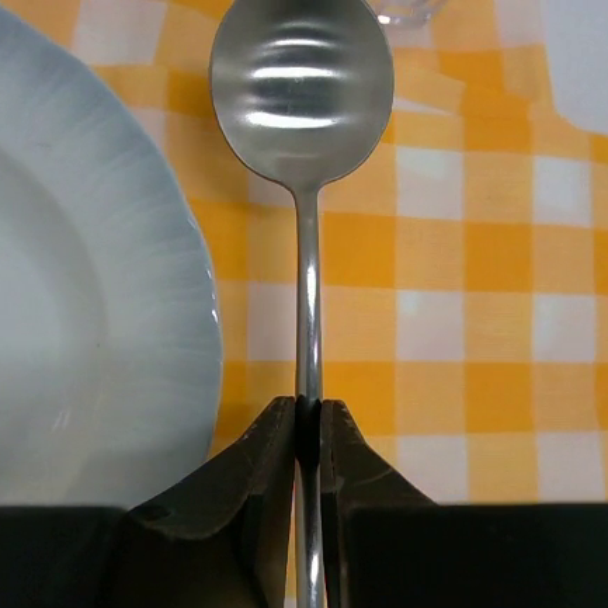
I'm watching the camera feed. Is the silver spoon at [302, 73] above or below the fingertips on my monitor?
In the photo, the silver spoon at [302, 73] is above the fingertips.
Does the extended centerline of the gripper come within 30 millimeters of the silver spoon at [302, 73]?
Nope
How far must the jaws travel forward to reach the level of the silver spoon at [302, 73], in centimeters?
About 5.8 centimeters, forward only.
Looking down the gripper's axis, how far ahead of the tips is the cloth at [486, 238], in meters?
I'd say 0.072 meters.
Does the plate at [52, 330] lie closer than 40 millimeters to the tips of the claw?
Nope
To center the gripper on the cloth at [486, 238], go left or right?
That's right.
